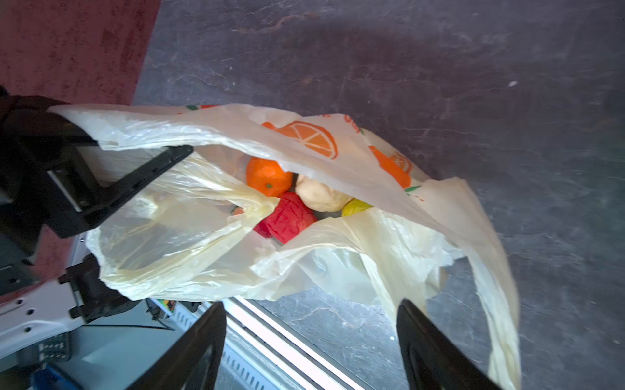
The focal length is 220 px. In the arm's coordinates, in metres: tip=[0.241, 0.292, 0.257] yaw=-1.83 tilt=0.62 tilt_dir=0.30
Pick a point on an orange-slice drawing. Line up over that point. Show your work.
Orange-slice drawing: pixel (311, 138)
Going straight down, the gripper lands at: (366, 233)
Error right in the picture ≈ -0.020 m
Error up in the picture ≈ 0.090 m
Picture right, in the arm's axes = (cos(yaw), sin(yaw)) = (cos(-1.83), sin(-1.83)) = (-0.256, -0.967)
Picture up, in the arm's axes = (-sin(yaw), cos(yaw)) = (0.967, -0.256)
Move = error right × picture right + error up × picture up = -0.020 × (-0.256, -0.967) + 0.090 × (0.967, -0.256) = (0.092, -0.004) m
New position = tip + move = (0.241, 0.292) + (0.092, -0.004) = (0.333, 0.288) m
Length of the move = √(0.092² + (-0.004)²) = 0.092 m
Lined up to begin with (within 0.02 m)? 0.092 ≥ 0.02, so no
